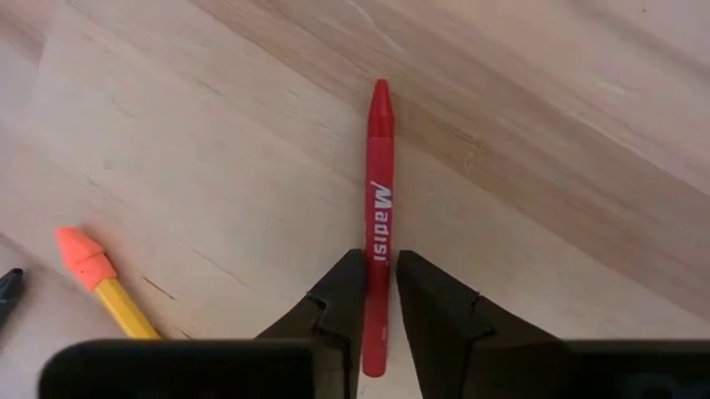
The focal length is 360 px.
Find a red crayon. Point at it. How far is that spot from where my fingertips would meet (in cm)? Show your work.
Where the fingertips would meet: pixel (387, 263), depth ≈ 10.9 cm
Red crayon: pixel (381, 122), depth ≈ 9.3 cm
Forward = object depth - fingertip depth = 9.3 - 10.9 = -1.6 cm
Right of the fingertips ≈ -0.3 cm
Down from the fingertips ≈ -3.9 cm
Total distance = √(forward² + right² + down²) = √((-1.6)² + (-0.3)² + (-3.9)²) = 4.2 cm
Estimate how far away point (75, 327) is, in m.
0.13
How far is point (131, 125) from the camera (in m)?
0.11
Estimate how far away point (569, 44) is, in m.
0.09
